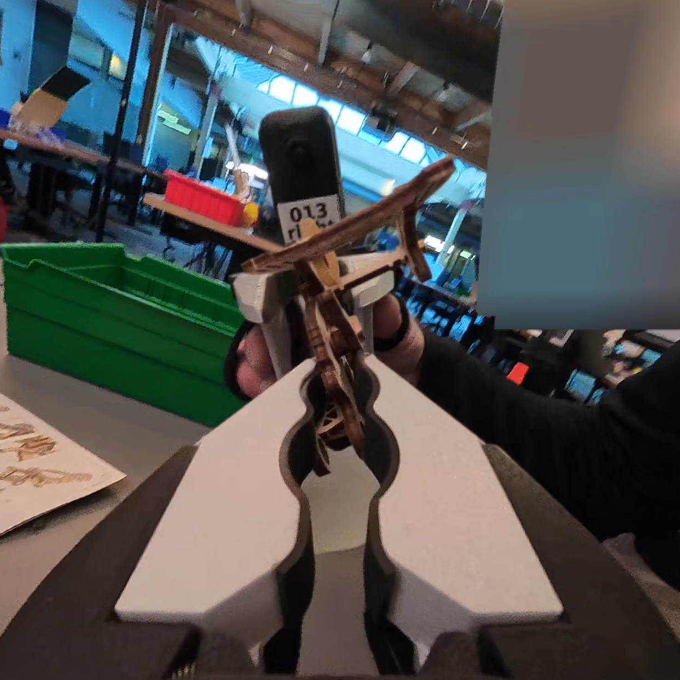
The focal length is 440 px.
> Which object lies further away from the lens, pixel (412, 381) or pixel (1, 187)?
pixel (1, 187)
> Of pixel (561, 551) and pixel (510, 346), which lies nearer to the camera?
pixel (561, 551)
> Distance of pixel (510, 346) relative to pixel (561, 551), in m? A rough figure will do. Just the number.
3.1
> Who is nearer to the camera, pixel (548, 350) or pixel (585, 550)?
pixel (585, 550)
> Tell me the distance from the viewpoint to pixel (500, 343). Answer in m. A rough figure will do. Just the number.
2.8
